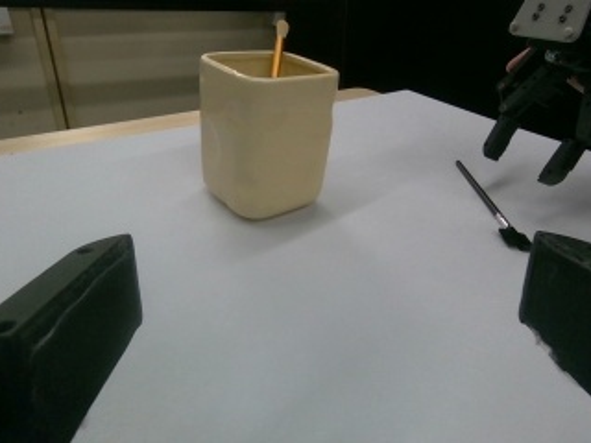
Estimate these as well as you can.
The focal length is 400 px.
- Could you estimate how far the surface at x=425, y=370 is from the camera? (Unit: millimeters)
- ~212 millimeters
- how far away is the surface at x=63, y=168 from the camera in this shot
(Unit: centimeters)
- ~35 centimeters
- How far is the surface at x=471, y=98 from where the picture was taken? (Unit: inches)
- ~47 inches
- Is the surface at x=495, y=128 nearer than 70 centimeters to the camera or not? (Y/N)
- Y
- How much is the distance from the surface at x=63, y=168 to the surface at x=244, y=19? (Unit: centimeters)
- ~152 centimeters
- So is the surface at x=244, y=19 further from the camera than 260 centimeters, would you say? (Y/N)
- N
